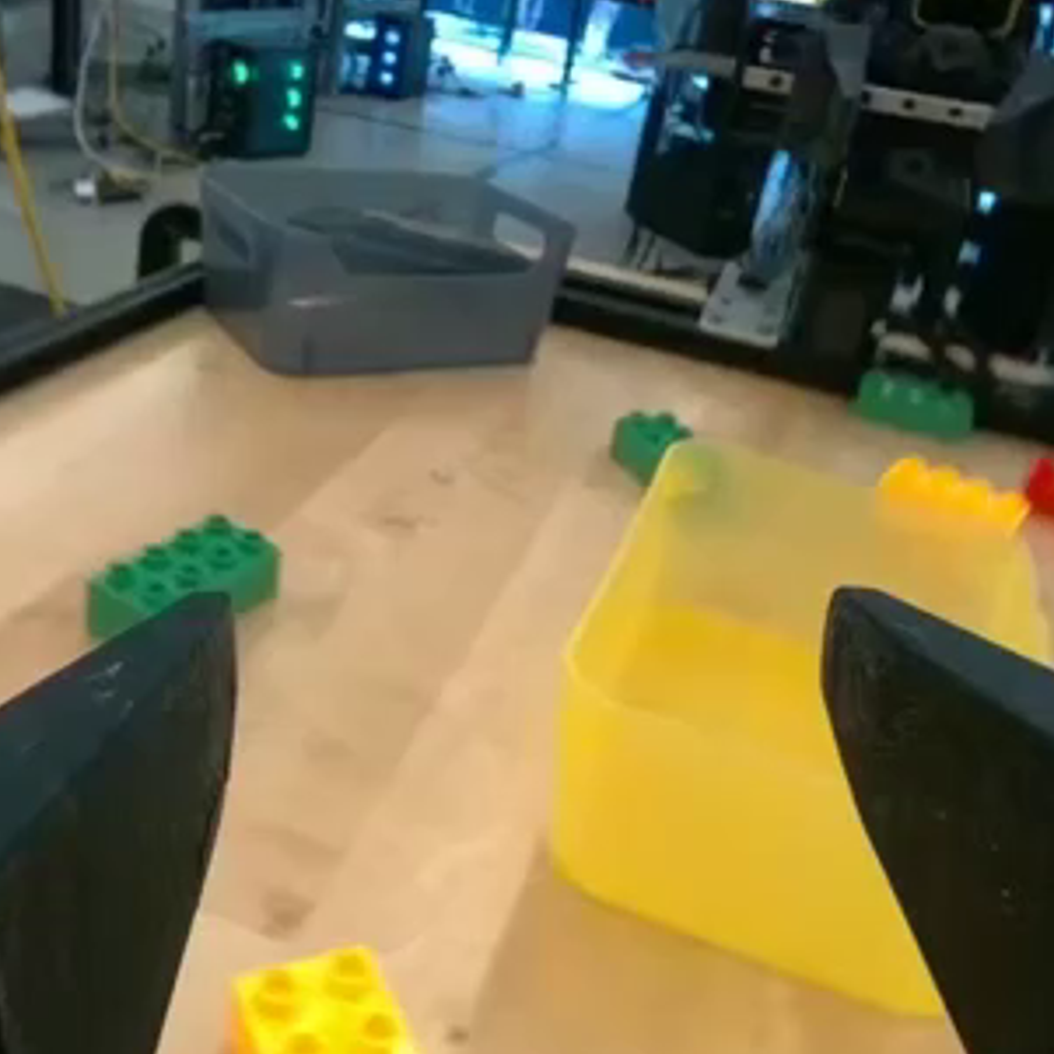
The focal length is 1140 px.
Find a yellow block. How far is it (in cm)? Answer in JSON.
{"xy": [316, 1010], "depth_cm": 23.3}
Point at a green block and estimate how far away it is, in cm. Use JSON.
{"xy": [215, 562], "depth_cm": 38.5}
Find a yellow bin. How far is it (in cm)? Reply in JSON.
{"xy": [705, 814], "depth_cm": 27.0}
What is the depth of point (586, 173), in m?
3.817
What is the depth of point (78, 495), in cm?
45.2
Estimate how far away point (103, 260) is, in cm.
324.4
